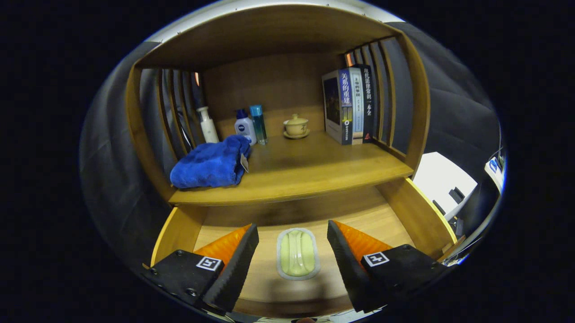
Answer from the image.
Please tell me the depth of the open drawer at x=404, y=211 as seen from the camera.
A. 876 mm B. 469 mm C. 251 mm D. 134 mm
C
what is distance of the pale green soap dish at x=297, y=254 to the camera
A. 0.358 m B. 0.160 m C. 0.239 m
C
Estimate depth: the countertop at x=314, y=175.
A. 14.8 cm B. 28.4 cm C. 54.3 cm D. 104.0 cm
B
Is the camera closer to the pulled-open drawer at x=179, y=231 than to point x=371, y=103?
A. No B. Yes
B
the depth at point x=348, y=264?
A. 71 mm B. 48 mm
A
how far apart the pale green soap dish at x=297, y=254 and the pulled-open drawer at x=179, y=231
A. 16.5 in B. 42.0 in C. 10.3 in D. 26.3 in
C
